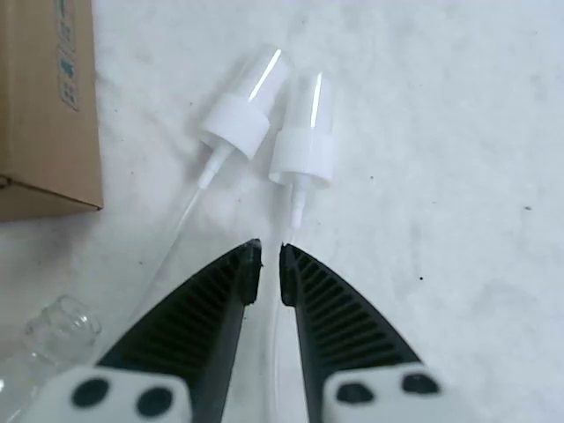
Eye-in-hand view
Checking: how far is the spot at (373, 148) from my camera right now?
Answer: Roughly 16.4 cm
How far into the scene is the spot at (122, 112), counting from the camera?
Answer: Roughly 16.4 cm
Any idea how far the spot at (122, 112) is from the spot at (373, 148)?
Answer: Roughly 10.4 cm
